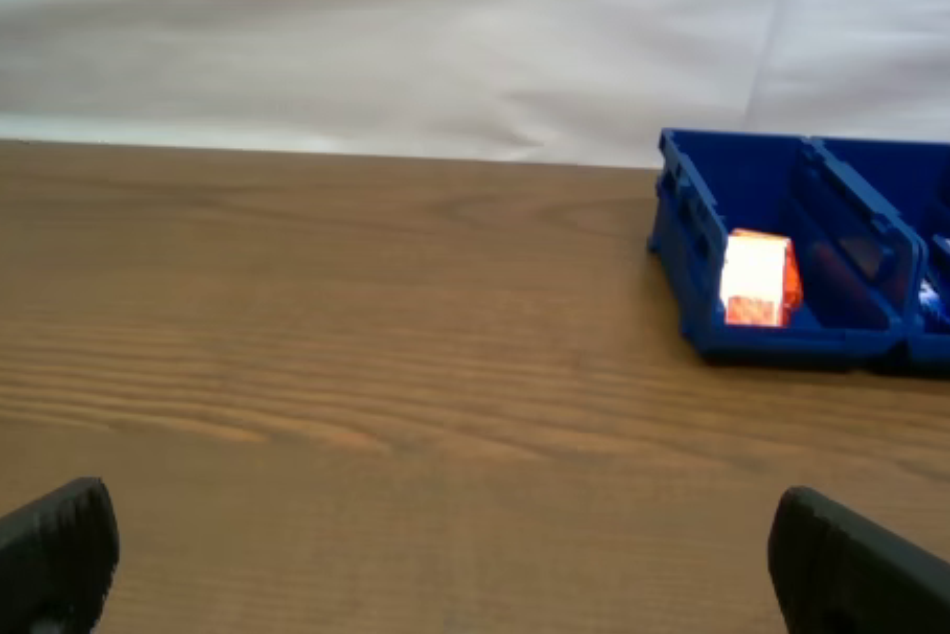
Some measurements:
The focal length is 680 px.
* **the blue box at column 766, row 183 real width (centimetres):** 16.2
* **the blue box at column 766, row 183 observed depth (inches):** 18.4
